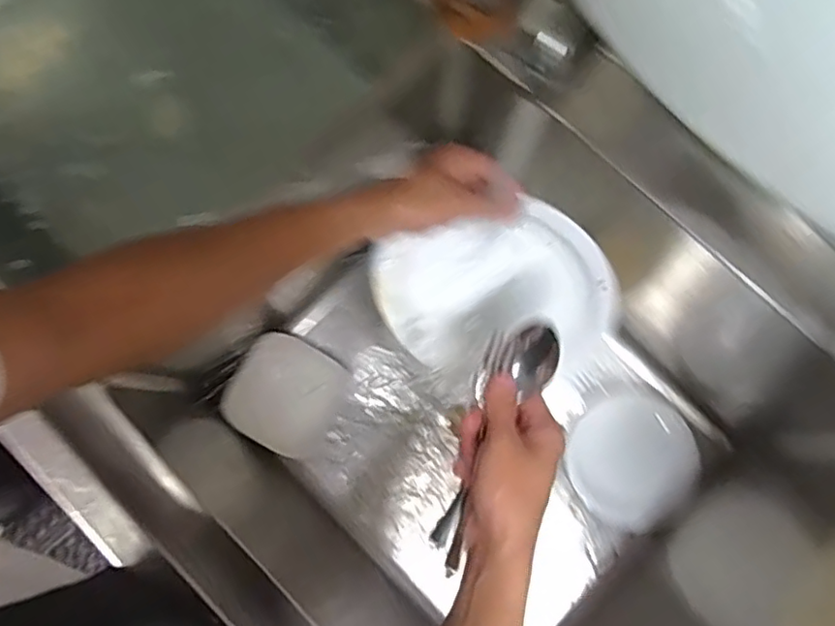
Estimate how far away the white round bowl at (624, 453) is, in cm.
90.0
